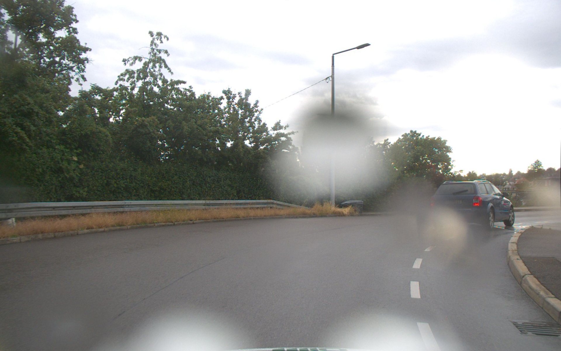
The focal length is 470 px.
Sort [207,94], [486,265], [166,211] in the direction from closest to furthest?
[486,265], [166,211], [207,94]

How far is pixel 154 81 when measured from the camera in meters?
21.4

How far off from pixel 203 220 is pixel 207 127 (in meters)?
4.73

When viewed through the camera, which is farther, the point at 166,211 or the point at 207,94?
the point at 207,94

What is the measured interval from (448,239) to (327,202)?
13.3 metres

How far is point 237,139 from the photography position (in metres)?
25.0

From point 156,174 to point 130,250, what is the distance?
9857 mm

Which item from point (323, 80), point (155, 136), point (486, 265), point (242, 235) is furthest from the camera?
point (323, 80)

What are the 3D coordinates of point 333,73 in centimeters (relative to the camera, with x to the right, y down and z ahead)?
(259, -506, 2535)

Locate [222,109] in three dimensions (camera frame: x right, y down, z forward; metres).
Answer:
(-3.19, -3.06, 23.99)

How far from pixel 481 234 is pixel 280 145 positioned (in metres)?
13.3

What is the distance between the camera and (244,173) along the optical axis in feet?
78.0

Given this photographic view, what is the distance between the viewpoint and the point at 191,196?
66.8ft

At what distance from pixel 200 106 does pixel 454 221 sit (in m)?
13.2

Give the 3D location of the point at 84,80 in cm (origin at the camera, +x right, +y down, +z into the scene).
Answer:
(-818, -356, 1922)

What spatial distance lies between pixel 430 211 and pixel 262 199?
11289mm

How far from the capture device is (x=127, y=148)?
1847 centimetres

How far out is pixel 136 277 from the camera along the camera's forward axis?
7148mm

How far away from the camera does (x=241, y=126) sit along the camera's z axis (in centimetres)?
2408

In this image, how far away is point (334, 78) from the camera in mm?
25448

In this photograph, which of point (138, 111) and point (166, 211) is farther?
point (138, 111)

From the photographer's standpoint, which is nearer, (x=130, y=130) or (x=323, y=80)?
(x=130, y=130)

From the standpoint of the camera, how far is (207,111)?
74.9ft
